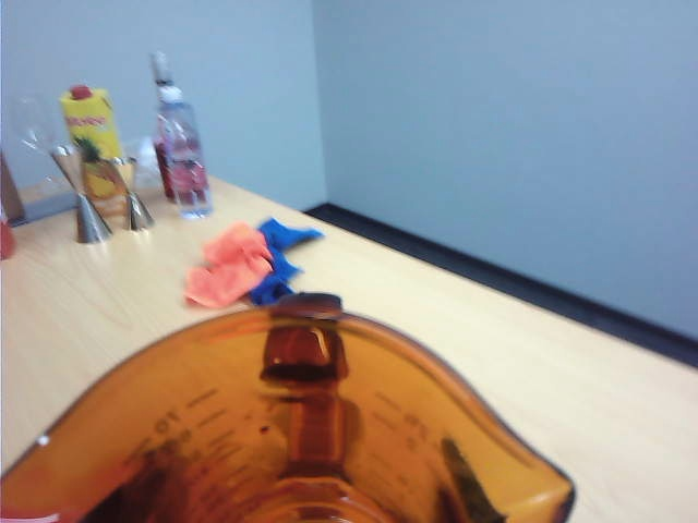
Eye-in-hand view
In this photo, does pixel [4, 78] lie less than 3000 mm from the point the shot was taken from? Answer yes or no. Yes.
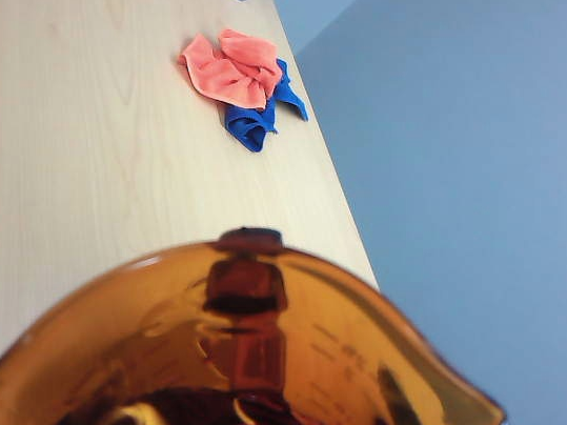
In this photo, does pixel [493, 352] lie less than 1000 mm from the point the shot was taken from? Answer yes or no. No.
